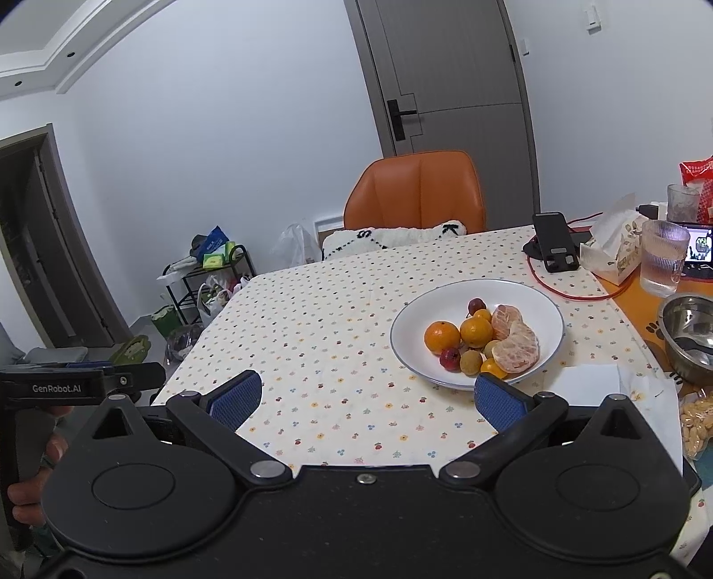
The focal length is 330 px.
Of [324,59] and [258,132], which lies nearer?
[324,59]

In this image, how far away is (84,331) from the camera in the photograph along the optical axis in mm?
2328

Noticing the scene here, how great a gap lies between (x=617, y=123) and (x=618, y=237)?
79.7cm

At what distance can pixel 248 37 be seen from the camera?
143.5 cm

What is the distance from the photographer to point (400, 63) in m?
1.488

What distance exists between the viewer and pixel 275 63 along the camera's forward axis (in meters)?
1.526

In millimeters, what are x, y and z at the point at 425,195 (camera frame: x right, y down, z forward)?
(183, -310, 1000)

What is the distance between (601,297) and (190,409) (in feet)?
1.638

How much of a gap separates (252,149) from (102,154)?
1379 millimetres

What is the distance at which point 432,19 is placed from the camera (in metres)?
1.335

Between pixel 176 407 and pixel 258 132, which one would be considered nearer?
pixel 176 407

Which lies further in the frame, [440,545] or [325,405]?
[325,405]

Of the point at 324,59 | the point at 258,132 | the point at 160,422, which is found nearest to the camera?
the point at 160,422

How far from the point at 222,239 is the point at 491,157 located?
5.781ft

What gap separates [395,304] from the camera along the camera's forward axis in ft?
1.722

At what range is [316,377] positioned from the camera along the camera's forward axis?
41.5cm

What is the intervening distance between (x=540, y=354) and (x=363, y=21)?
1897 mm

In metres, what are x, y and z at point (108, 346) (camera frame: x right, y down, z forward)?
(-2.376, 0.484, 2.356)

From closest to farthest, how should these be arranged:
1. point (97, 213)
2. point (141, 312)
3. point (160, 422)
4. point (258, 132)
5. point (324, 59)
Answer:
point (160, 422)
point (324, 59)
point (258, 132)
point (97, 213)
point (141, 312)

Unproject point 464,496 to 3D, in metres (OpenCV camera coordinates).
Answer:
(0.017, 0.036, 0.049)

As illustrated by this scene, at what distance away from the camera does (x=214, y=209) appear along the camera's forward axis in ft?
6.549

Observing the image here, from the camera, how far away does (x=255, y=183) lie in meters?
1.903

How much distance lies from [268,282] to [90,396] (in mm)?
612
